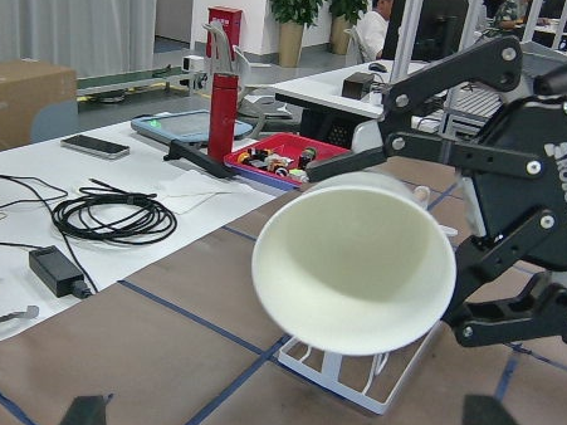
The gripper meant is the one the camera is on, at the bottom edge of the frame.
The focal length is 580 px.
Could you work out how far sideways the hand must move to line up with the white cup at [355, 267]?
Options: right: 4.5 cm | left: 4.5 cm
right: 4.5 cm
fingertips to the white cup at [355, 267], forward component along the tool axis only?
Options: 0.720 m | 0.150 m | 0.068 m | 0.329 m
0.150 m
